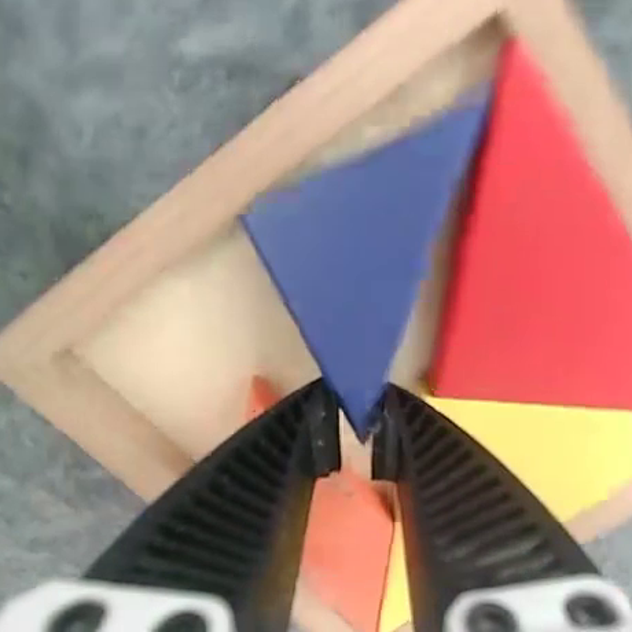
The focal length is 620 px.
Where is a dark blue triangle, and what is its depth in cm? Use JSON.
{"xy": [342, 239], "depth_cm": 11.5}
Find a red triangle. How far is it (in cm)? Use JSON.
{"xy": [559, 316], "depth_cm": 12.9}
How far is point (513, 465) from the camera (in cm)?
14.5
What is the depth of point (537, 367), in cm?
13.3
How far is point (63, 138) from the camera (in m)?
0.111
